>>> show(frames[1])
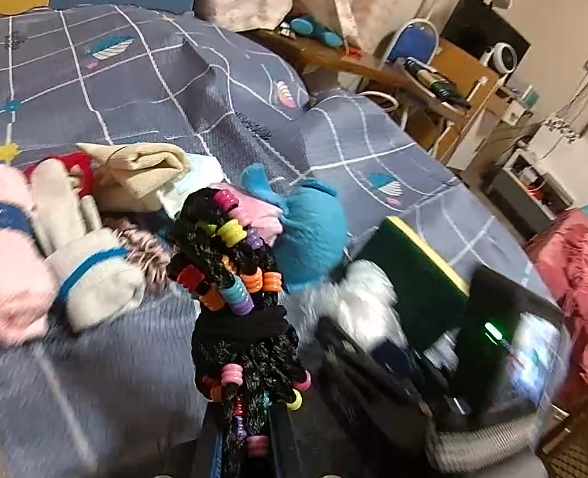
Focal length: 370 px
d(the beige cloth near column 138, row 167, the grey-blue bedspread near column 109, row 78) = 33 cm
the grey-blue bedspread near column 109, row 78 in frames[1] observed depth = 45 cm
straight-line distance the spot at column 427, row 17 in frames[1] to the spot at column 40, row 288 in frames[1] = 221 cm
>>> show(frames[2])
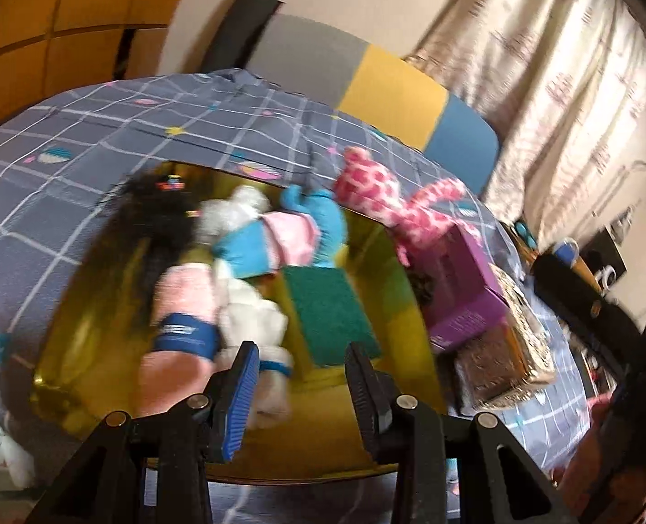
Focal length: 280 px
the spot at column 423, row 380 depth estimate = 22 cm
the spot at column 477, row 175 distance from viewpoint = 110 cm
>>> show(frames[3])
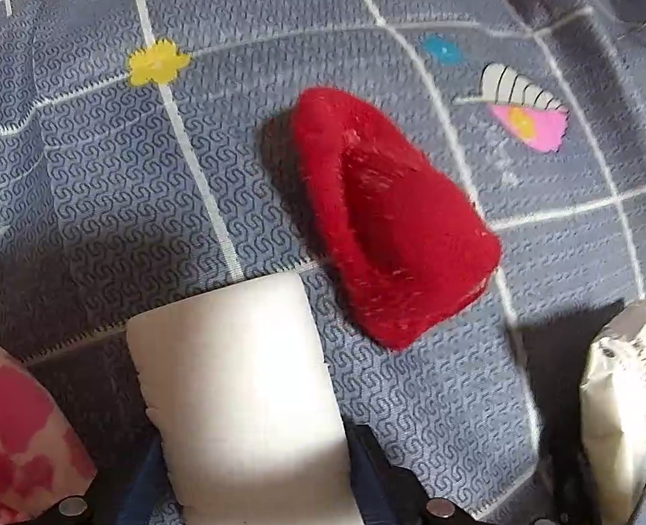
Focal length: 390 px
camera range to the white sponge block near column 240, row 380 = 10 cm
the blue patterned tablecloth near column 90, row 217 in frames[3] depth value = 12 cm
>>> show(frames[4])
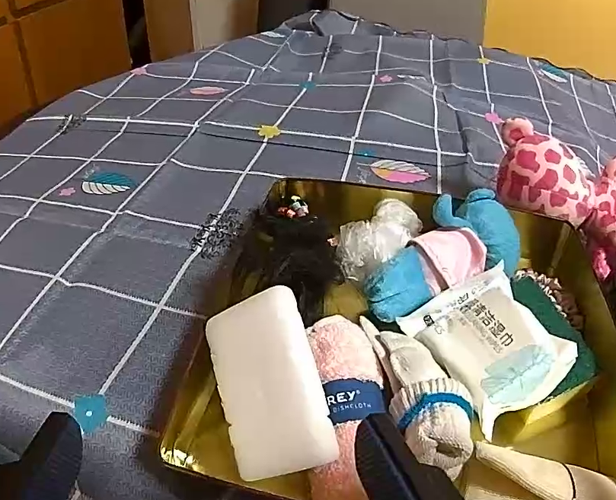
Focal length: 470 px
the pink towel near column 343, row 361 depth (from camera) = 27 cm
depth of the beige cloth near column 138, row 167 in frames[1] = 22 cm
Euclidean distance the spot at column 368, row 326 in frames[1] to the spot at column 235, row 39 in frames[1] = 63 cm
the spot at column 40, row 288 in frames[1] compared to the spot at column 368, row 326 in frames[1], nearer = the spot at column 40, row 288 in frames[1]
